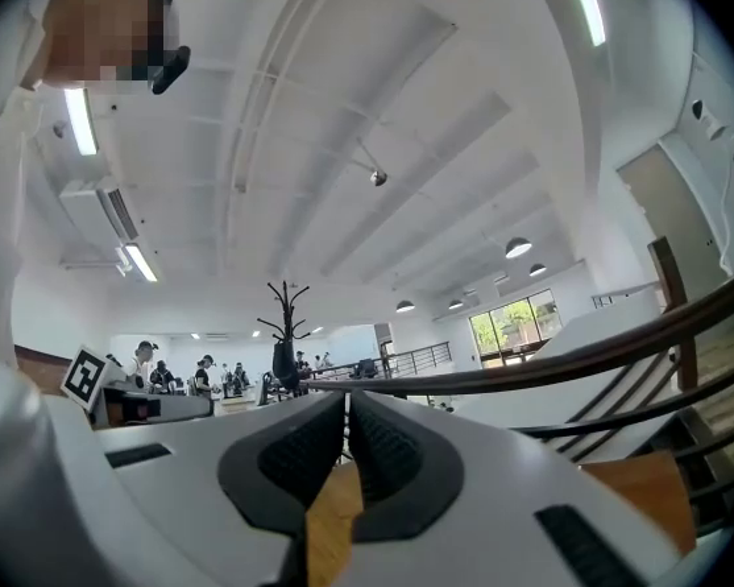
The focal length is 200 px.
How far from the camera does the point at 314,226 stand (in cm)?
377.9

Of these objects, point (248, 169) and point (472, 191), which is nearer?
point (248, 169)

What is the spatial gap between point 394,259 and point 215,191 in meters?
4.479

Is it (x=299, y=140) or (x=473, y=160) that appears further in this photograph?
(x=473, y=160)

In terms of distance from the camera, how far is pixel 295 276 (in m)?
5.394

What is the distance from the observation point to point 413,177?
3171mm

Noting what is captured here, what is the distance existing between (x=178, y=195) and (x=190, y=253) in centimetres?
155.2

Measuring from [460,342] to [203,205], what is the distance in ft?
26.219

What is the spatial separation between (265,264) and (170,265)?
2.238 metres

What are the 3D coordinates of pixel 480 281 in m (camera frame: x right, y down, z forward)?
(3.823, -0.395, 6.274)

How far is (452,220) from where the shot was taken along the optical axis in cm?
432.5

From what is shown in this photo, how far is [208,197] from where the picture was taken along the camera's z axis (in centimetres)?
222.8

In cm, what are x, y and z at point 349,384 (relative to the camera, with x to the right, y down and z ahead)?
(-11.0, 61.4, 126.6)

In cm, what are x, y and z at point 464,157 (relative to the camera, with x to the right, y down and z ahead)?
(167.5, -226.9, 281.4)

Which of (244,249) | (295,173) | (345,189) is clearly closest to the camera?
(295,173)

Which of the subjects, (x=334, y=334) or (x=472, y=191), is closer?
(x=472, y=191)

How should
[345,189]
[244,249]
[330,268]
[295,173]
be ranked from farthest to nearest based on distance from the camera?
[330,268] > [244,249] > [345,189] > [295,173]

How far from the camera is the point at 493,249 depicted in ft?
18.063

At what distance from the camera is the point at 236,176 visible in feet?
6.569

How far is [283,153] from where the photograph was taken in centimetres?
220.6

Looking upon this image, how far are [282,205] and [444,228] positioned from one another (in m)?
3.573

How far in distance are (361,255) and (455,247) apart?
8.644ft

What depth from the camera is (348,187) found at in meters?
3.125
